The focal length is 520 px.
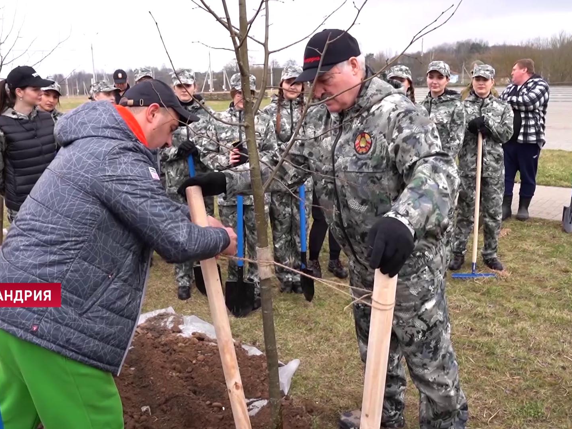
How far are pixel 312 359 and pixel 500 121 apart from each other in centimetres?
348

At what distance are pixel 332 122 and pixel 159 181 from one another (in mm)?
1060

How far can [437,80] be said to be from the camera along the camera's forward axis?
571cm

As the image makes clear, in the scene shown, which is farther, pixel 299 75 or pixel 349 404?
pixel 349 404

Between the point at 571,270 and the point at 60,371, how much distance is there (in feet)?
18.6

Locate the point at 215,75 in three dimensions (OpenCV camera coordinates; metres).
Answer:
(-0.93, -1.84, 6.88)

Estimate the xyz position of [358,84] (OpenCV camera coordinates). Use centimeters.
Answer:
(31, -55, 219)

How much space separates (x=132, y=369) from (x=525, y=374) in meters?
2.86

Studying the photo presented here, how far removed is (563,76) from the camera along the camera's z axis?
31724 millimetres

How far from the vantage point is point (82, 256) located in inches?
77.7

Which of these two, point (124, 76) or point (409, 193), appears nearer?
point (409, 193)

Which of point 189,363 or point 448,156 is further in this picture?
point 189,363

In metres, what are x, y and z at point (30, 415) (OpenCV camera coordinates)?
(-1.16, 0.91, 2.36)

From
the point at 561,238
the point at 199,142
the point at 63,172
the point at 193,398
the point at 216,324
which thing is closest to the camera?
the point at 63,172

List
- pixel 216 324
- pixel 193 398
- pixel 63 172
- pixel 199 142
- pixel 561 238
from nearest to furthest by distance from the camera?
pixel 63 172 → pixel 216 324 → pixel 193 398 → pixel 199 142 → pixel 561 238

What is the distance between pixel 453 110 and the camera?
5619 mm

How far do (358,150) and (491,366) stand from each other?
7.77 ft

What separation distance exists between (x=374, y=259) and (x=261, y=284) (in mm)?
819

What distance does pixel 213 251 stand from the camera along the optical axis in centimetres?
216

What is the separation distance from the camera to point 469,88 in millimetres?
6820

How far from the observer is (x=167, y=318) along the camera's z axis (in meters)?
4.65

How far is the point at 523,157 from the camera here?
26.0 ft

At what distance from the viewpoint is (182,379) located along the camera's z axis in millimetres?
3596
